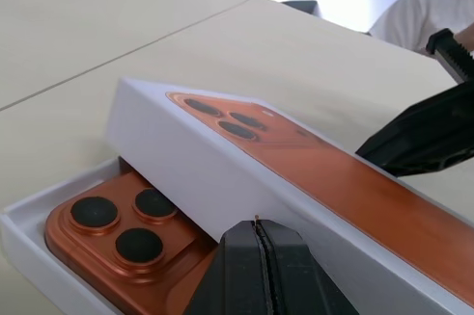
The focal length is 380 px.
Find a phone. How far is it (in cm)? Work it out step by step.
Location: (127, 246)
Edge pixels: (102, 294), (175, 207)
Span in pixels = √((175 − 102)² + (294 − 207)²) = 114 px
Real span ≈ 3.6 cm
Distance = focal length × real span / span in pixels = 380 × 3.6 / 114 = 12.0 cm
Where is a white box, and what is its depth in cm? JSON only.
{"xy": [56, 266], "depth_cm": 11.3}
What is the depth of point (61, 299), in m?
0.117
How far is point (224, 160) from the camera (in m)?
0.108
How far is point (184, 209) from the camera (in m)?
0.121
